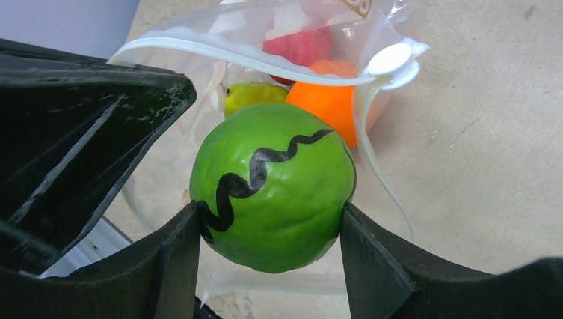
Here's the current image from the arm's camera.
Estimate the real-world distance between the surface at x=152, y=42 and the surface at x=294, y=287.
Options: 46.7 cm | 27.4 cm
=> 27.4 cm
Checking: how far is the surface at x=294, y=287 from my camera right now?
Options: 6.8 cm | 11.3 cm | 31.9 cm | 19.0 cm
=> 31.9 cm
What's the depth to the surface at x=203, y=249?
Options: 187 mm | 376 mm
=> 376 mm
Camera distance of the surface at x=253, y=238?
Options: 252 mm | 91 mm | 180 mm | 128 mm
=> 128 mm
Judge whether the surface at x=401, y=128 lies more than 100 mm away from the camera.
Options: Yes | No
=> Yes
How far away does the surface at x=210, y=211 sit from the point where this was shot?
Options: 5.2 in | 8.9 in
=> 5.2 in
